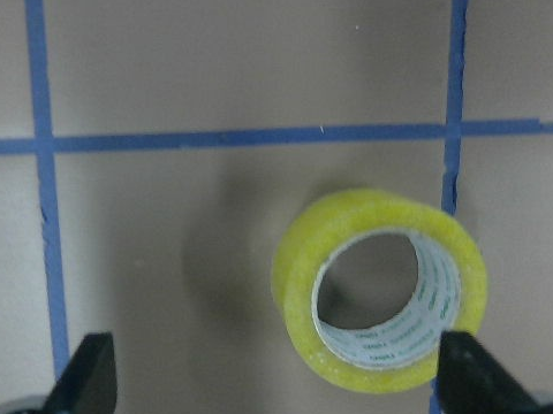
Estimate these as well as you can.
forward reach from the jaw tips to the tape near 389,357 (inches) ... 5.6
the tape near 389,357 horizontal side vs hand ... right
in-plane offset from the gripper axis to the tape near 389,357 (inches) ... right by 2.9, then down by 2.9
